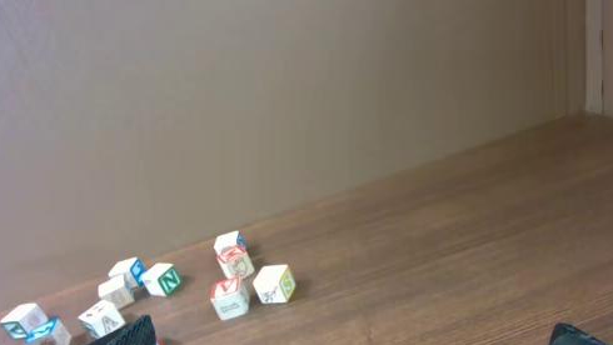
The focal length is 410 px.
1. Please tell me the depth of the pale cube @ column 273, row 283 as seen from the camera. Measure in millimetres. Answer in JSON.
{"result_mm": 424}
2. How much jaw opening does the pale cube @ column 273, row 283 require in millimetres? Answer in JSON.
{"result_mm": 45}
